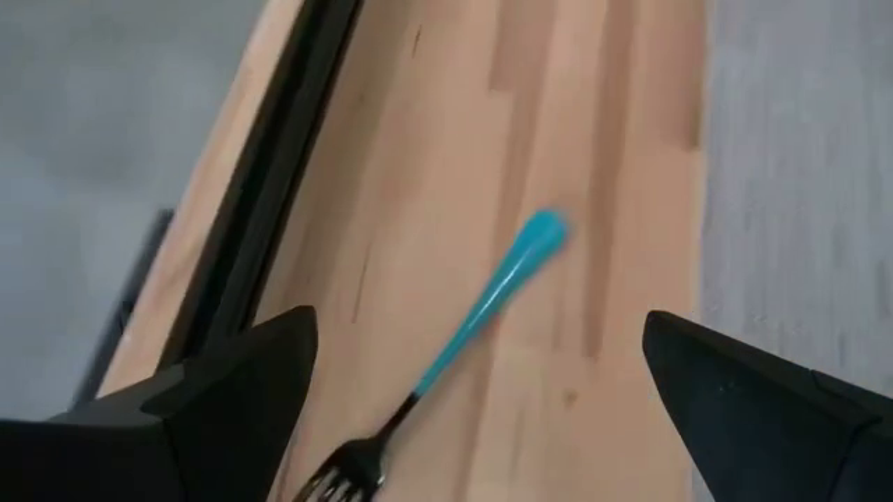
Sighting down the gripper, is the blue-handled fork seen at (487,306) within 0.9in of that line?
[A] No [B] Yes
A
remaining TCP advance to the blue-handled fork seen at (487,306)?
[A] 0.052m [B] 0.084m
B
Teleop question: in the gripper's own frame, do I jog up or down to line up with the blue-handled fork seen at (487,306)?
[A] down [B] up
A
